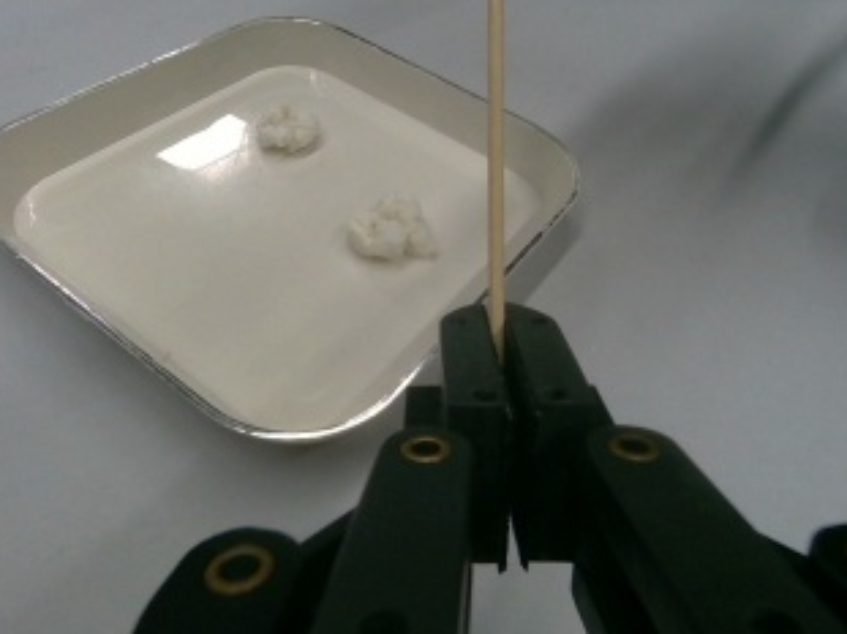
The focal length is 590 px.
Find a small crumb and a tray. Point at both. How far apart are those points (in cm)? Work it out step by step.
Small crumb: at (388, 235), depth ~ 17.8 cm
Tray: at (192, 246), depth ~ 17.9 cm
Offset across the image ~ 6.0 cm
Depth offset = 17.9 - 17.8 = 0.1 cm
Straight-line distance = sqrt(offset across the image**2 + depth offset**2) = sqrt(6.0**2 + 0.1**2) = 6.0 cm
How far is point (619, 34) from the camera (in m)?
0.308
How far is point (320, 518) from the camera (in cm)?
13.6
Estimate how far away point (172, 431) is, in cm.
14.5
